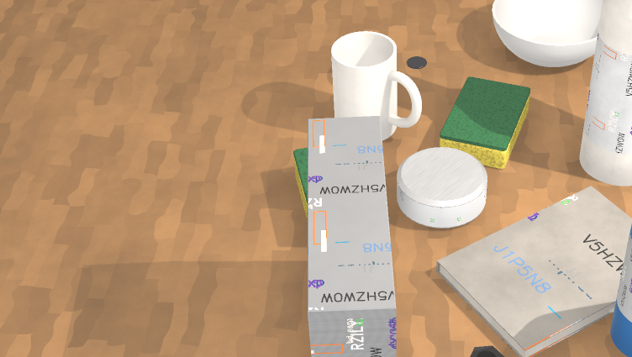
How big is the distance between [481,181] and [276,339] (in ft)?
0.807

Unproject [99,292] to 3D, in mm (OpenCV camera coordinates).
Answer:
(-195, 103, 941)

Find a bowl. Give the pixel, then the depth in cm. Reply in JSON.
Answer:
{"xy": [549, 22], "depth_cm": 121.2}

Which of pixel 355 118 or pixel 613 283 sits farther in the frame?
pixel 613 283

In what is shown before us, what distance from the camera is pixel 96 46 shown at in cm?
124.4

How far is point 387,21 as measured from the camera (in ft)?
4.104

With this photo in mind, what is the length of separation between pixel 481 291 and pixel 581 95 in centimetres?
32.3

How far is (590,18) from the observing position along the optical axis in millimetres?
1190

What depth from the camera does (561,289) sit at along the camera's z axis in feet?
2.940

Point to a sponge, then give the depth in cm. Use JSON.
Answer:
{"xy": [487, 120], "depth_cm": 105.1}

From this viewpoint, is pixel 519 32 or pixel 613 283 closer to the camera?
pixel 613 283

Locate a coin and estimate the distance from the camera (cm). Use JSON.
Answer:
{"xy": [416, 62], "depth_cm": 118.1}

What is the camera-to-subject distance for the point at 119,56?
1.225 meters

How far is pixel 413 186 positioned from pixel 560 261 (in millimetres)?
150

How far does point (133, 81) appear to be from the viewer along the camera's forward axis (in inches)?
46.70

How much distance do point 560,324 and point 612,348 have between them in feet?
0.150

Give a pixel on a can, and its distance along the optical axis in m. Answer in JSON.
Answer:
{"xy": [441, 187], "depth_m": 0.971}

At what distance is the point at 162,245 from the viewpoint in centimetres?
98.3

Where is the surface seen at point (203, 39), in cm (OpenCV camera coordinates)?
(-13.3, -16.6, 124.3)

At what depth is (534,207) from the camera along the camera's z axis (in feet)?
3.264

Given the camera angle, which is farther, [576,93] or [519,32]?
[519,32]
